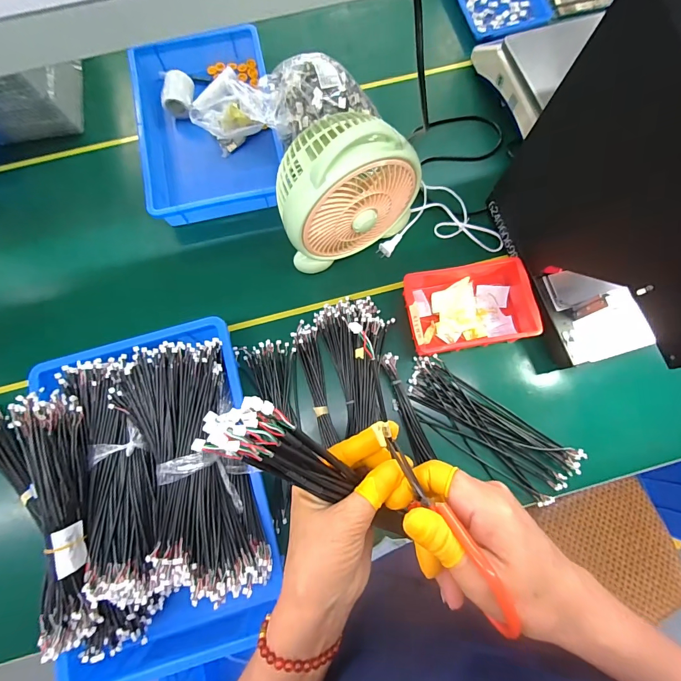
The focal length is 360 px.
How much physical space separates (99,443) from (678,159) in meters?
0.715

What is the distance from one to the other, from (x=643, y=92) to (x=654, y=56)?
28 mm

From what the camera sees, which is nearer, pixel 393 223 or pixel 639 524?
pixel 393 223

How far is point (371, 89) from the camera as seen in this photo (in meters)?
0.705

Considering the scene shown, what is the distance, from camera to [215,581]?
1.410 feet

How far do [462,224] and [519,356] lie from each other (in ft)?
0.830

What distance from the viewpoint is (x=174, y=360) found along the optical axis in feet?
1.600

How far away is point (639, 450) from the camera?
588 millimetres

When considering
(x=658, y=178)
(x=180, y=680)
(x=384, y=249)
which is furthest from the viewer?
(x=180, y=680)

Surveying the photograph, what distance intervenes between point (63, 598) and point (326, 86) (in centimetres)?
81.7

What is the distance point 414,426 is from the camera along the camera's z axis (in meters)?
0.566

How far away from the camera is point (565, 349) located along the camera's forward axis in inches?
21.95

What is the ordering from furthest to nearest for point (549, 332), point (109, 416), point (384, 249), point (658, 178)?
point (384, 249)
point (549, 332)
point (109, 416)
point (658, 178)

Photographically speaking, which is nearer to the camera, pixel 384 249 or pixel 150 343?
pixel 150 343

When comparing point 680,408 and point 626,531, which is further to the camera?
point 626,531

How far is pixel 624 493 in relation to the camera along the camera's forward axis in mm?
807

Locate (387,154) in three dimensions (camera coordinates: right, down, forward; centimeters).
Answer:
(5.8, -23.0, 44.7)

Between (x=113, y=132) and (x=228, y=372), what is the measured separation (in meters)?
0.639

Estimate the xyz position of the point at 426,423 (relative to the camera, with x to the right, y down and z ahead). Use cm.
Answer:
(13.8, 13.5, 58.4)

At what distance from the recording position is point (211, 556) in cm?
43.9

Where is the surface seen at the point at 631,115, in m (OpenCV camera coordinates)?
(0.289, -0.224, 0.359)

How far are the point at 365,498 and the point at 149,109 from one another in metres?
0.791

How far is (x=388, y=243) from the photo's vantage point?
64.7cm
